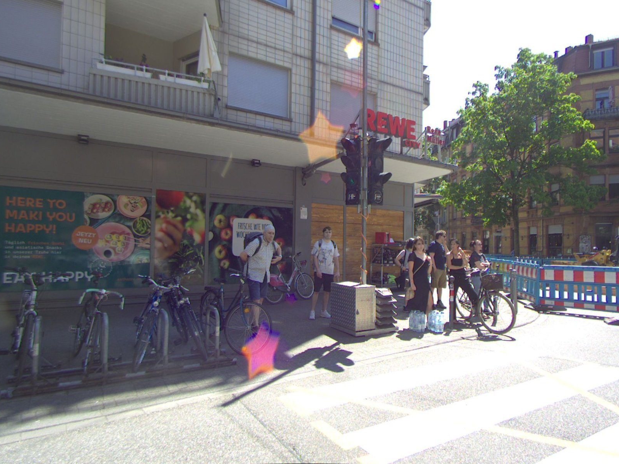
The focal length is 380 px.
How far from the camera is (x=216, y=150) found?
9.15 metres

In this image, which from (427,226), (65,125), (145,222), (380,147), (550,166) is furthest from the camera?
(427,226)

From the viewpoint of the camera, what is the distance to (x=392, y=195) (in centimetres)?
1240

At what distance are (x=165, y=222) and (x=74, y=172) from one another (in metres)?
2.01

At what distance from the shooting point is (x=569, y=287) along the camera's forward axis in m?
13.3

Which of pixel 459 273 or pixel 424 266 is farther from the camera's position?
pixel 459 273

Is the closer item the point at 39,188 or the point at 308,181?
the point at 39,188

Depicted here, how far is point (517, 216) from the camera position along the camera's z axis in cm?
3926

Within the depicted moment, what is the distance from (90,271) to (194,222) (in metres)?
2.37

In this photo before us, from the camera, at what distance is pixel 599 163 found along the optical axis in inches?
1209

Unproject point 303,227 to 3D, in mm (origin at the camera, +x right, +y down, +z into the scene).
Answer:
(-178, -113, 10484)

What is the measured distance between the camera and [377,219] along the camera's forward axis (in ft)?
39.7

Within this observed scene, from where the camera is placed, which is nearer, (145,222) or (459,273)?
(459,273)

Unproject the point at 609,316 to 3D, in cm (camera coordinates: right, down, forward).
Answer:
(651, 176, 831)

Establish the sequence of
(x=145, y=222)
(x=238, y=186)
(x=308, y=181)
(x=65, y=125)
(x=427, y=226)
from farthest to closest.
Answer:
(x=427, y=226) > (x=308, y=181) > (x=238, y=186) > (x=145, y=222) > (x=65, y=125)

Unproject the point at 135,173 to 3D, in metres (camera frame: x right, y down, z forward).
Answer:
(-3.84, -1.23, 8.40)

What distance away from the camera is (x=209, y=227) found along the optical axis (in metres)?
9.23

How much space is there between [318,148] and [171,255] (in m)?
4.21

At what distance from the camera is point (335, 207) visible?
442 inches

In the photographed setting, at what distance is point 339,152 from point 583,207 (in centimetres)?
2649

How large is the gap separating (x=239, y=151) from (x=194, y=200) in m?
1.57

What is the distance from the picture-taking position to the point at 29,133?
24.4ft

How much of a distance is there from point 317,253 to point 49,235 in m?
5.35
